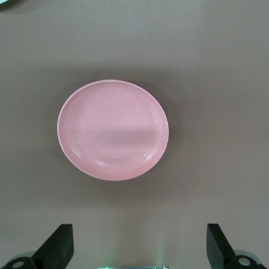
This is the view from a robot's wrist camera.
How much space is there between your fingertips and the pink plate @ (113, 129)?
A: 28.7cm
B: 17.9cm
A

